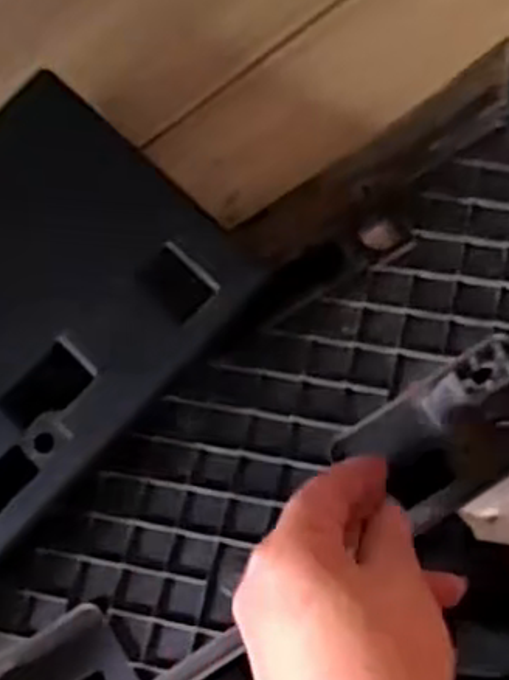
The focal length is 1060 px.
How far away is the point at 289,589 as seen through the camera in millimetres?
353

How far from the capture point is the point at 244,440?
1.556 feet

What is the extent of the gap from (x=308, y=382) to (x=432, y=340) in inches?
2.32

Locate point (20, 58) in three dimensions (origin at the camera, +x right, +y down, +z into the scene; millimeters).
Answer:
(-113, -135, 530)

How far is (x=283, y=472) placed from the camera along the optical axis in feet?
1.524

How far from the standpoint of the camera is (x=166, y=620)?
1.462 ft

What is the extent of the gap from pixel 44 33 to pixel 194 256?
0.162m

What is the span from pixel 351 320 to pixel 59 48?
0.645 ft

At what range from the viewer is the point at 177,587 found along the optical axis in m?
0.451

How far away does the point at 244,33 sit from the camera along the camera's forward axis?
54.8cm

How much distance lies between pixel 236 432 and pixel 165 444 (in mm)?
34

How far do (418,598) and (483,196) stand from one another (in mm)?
213

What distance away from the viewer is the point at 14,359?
1.461ft

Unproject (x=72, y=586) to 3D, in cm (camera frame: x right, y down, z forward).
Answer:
(-8.0, 10.9, 46.3)

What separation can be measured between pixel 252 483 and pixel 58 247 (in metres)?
0.132

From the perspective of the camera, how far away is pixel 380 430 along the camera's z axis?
0.463 metres

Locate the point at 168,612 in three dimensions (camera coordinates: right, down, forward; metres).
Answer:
(-0.037, 0.117, 0.447)

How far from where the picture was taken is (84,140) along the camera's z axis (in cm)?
47.8
